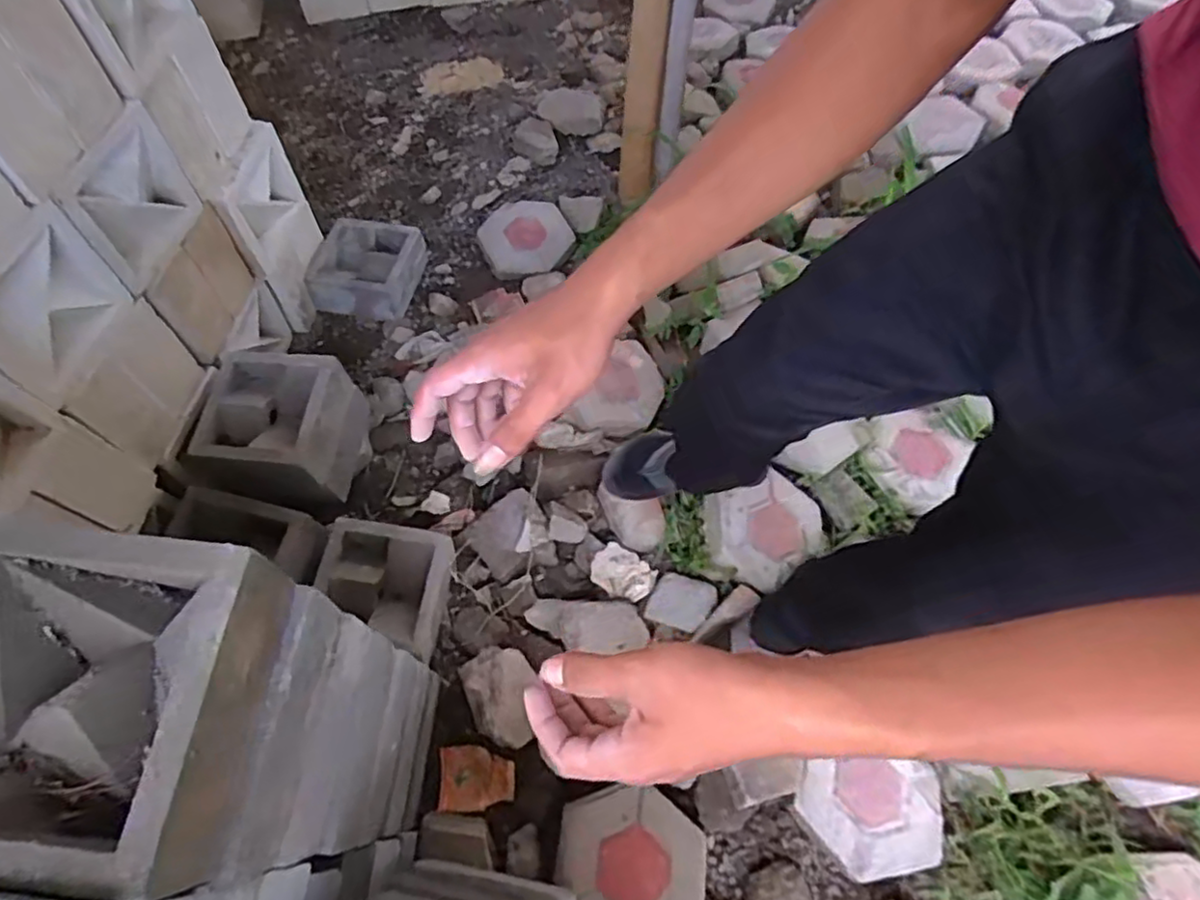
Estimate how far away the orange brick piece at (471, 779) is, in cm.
99.0
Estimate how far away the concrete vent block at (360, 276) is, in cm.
146.4
